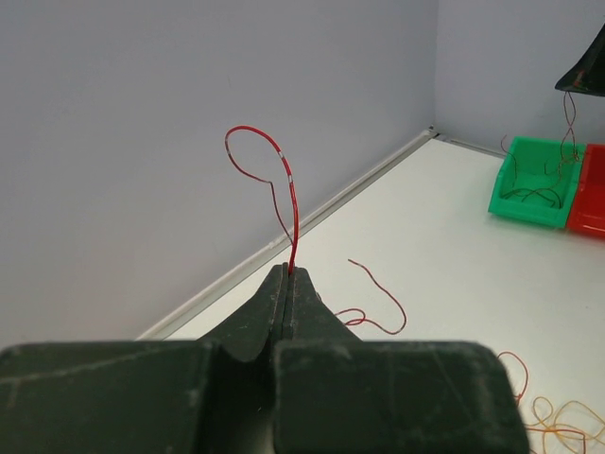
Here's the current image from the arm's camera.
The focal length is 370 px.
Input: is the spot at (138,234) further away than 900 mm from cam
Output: no
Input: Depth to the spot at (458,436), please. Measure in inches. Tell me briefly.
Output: Along the camera's viewing axis, the spot at (458,436) is 1.1 in out.
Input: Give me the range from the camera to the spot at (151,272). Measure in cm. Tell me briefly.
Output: The distance between the lens and the spot at (151,272) is 61.6 cm.
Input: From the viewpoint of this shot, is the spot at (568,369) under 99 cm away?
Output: yes
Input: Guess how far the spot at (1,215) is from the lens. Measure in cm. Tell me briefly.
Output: Seen from the camera, the spot at (1,215) lies at a depth of 44.3 cm.
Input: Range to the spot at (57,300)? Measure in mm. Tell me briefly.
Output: The spot at (57,300) lies at roughly 532 mm from the camera.
